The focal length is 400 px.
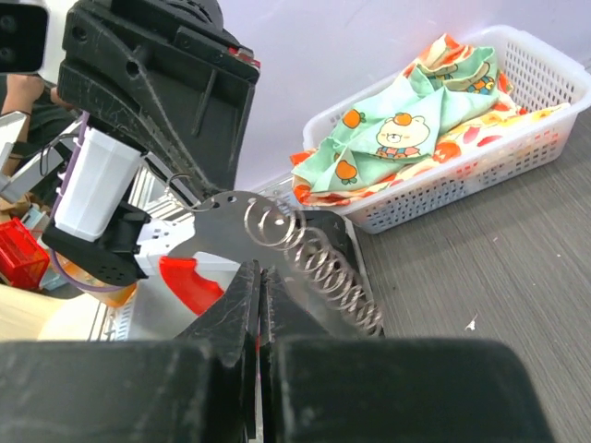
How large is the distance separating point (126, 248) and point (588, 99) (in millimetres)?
556

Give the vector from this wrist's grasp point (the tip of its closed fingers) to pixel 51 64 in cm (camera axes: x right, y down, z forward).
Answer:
(-12.4, -10.9, 6.7)

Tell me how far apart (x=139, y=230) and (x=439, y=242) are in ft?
1.314

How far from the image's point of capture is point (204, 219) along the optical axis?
0.586ft

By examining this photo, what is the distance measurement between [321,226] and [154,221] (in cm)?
21.8

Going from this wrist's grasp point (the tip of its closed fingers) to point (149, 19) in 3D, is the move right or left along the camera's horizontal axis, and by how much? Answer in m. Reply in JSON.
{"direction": "left", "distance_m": 0.066}

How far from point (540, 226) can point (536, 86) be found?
20.3cm

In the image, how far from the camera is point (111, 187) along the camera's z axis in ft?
1.331

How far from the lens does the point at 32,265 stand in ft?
8.273

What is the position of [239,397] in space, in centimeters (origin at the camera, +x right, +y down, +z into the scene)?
(-0.7, 2.3, 5.2)

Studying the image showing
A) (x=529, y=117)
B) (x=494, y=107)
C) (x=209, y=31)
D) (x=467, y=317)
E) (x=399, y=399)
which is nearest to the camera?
(x=399, y=399)

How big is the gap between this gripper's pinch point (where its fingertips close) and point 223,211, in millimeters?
42

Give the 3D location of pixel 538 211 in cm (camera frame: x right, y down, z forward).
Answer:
(30.3, -1.2, 51.8)

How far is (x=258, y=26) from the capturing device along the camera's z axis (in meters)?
0.608

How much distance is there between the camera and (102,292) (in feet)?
2.403

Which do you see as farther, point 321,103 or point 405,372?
point 321,103

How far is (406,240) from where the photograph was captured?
22.93 inches

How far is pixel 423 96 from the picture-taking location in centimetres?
61.5

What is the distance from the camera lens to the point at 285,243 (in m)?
0.189

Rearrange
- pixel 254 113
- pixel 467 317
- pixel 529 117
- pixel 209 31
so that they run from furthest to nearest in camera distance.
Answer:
1. pixel 254 113
2. pixel 529 117
3. pixel 467 317
4. pixel 209 31

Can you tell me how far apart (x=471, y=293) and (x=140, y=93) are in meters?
0.440

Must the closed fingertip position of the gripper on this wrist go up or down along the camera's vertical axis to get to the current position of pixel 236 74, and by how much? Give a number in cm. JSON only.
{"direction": "up", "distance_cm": 10.2}

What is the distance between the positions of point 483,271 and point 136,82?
45.5 centimetres

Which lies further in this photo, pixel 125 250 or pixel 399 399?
pixel 125 250

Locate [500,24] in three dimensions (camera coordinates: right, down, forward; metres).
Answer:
(0.316, -0.306, 0.641)

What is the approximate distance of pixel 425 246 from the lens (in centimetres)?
56.0

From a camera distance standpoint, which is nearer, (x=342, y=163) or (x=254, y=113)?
(x=342, y=163)
